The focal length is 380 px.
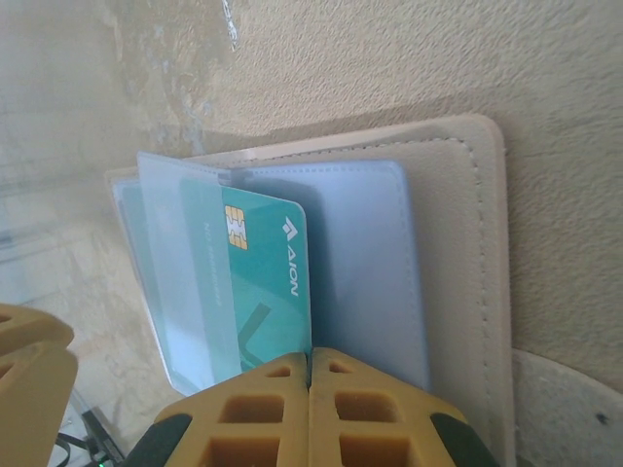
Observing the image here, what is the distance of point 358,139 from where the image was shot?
80 millimetres

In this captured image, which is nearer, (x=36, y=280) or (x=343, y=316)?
(x=343, y=316)

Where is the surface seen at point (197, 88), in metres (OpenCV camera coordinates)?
(-0.034, -0.043, 0.115)

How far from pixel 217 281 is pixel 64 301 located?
0.347 meters

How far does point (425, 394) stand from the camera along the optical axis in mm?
70

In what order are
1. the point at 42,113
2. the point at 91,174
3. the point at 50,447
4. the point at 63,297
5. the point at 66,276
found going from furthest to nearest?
the point at 63,297, the point at 66,276, the point at 42,113, the point at 91,174, the point at 50,447

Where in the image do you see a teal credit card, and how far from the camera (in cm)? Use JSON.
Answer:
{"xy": [268, 282], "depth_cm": 9.6}

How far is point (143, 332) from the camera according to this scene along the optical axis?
22.4 cm

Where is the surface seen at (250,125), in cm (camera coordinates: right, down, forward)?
(-1.6, -2.8, 10.3)

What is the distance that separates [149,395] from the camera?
10.06 inches

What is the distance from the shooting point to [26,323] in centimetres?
12.0

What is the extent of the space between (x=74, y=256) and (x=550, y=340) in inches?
12.54

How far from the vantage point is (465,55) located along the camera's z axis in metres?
0.061

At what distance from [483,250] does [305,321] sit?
4.2 cm

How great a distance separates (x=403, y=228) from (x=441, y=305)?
19mm

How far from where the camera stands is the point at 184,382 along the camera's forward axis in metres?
0.159

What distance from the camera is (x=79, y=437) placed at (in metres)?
0.471

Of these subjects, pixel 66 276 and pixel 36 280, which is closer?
pixel 66 276
